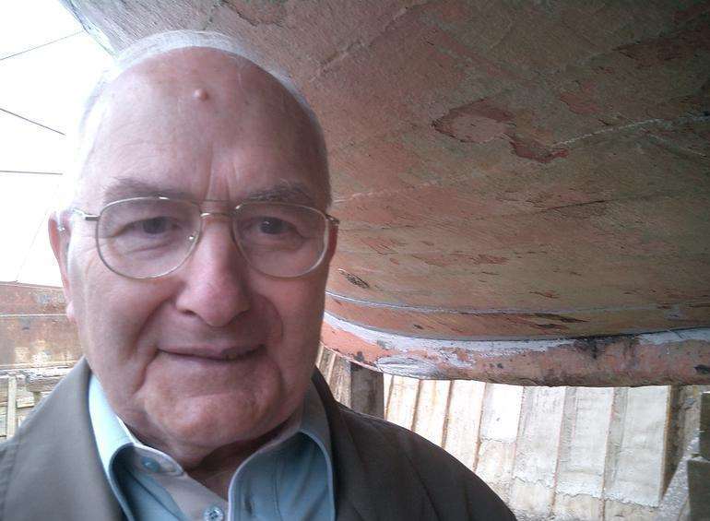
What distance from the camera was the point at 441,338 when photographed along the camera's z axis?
2865 millimetres

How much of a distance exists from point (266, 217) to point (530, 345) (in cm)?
182

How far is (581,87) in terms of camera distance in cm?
101

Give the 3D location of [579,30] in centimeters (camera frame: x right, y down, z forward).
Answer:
(34, -35, 90)

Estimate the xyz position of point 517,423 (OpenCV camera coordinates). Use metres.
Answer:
(1.66, 1.66, 5.98)

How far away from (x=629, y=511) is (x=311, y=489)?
4.90 metres

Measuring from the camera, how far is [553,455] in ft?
18.5

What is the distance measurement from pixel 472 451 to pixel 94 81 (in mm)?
5914

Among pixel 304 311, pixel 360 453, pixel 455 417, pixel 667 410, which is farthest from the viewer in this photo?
pixel 455 417

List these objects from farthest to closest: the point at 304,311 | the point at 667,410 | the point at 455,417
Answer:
the point at 455,417
the point at 667,410
the point at 304,311

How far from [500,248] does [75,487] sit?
4.24 ft

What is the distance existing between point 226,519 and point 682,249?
1.23 metres

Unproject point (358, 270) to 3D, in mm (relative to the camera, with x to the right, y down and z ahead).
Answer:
(14, 43, 2471)

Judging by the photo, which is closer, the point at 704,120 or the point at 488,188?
the point at 704,120

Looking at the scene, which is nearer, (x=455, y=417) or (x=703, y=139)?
(x=703, y=139)

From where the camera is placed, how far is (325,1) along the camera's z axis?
102cm

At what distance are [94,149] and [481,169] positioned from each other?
832mm

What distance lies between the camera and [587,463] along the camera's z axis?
5355 millimetres

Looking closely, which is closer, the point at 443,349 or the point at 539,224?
the point at 539,224

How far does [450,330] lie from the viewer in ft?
8.82

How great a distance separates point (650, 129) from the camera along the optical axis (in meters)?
1.06

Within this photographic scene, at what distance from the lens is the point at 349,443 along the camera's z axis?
109cm

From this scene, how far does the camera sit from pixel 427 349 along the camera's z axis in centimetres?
293
